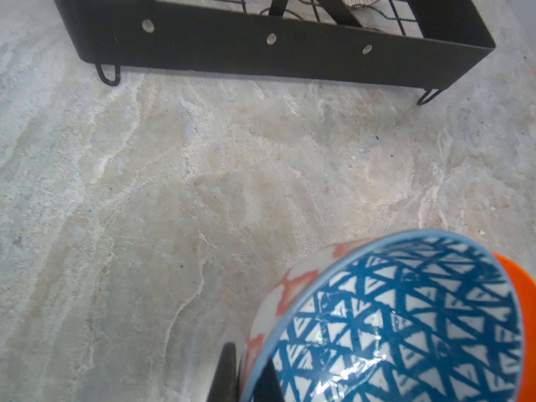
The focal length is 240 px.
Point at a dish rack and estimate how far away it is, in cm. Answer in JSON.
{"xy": [316, 39], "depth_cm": 20.3}
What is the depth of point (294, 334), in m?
0.118
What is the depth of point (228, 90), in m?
0.245
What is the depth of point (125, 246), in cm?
18.0
